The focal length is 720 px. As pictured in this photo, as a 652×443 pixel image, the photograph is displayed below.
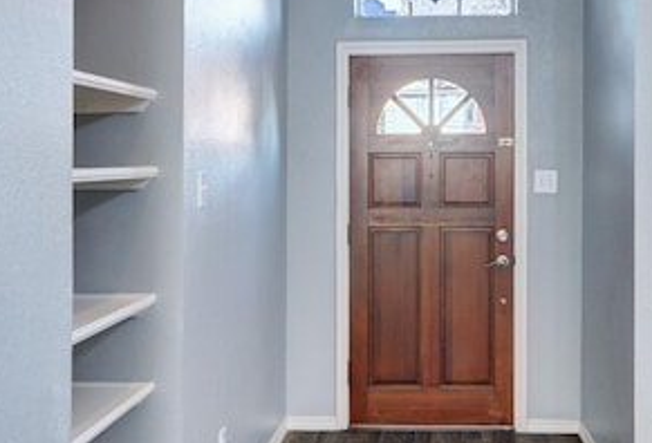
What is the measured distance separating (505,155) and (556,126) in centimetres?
31

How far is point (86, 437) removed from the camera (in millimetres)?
1896

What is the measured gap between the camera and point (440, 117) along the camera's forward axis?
376 centimetres

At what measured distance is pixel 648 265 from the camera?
260cm

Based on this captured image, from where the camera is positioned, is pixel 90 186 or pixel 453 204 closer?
pixel 90 186

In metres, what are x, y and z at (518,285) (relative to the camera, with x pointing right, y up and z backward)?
(1.02, -0.33, -3.72)

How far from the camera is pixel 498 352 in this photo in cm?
379

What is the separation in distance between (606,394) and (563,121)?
1.38 metres

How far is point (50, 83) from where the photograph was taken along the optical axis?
1525mm

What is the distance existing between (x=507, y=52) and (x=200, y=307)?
212 centimetres

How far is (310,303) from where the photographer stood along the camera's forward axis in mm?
3960

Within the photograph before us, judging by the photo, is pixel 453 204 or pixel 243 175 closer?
pixel 243 175

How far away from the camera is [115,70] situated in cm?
233

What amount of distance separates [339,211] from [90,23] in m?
1.81

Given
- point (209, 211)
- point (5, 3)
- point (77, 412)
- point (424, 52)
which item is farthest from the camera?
point (424, 52)

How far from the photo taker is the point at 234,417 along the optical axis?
2.96 meters

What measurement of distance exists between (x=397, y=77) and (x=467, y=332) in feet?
4.61

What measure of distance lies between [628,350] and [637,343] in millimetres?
118

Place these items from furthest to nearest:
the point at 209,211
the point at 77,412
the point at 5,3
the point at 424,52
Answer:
the point at 424,52
the point at 209,211
the point at 77,412
the point at 5,3

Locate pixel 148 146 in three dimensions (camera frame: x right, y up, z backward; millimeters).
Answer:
(-518, 234, -2306)

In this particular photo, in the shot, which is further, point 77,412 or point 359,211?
point 359,211

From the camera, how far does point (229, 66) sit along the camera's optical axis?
276cm

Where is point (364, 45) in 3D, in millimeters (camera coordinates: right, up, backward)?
(210, 930, -3778)
